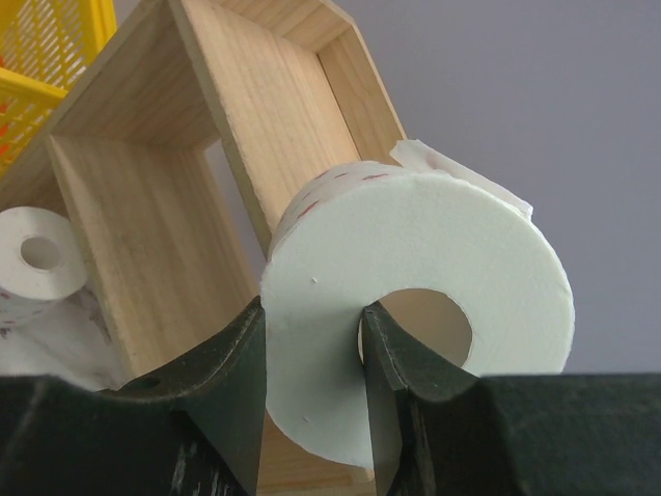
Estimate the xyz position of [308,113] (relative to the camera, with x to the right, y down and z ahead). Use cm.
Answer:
(-2.0, -12.6, 38.4)

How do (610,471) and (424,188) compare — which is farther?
(424,188)

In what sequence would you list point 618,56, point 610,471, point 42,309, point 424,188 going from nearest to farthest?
point 610,471 → point 424,188 → point 618,56 → point 42,309

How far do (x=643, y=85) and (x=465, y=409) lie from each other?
52.0 centimetres

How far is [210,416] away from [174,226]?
446mm

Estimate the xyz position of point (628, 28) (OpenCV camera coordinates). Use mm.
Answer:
(303, -223, 408)

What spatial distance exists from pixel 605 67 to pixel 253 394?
0.50m

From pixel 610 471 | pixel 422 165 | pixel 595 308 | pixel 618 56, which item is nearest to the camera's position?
pixel 610 471

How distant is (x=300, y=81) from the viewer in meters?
0.40

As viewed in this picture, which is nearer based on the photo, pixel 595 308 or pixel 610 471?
pixel 610 471

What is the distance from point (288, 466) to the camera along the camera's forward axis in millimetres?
341

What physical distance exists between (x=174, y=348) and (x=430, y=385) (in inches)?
15.87

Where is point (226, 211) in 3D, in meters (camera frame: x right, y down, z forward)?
(-0.143, -0.051, 0.563)

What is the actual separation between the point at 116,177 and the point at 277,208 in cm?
25.5

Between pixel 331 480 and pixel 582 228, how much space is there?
0.40 metres

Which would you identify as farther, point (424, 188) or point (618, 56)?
point (618, 56)

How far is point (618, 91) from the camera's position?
42.5cm

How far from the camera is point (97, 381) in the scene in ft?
1.80

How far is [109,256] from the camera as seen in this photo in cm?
40.4

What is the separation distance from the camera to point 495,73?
46.9 cm

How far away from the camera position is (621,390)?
0.03m

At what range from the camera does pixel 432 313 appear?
0.495 feet

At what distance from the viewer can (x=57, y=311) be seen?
0.54m
